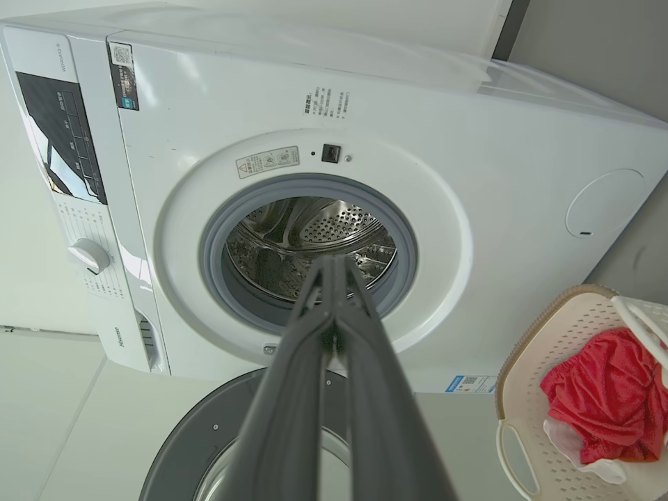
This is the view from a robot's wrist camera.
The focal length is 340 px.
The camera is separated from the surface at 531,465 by 51.7 cm.
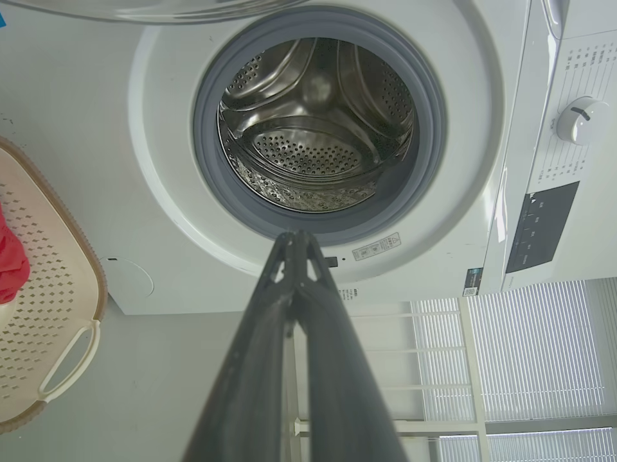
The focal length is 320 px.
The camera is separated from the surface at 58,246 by 44.2 cm.
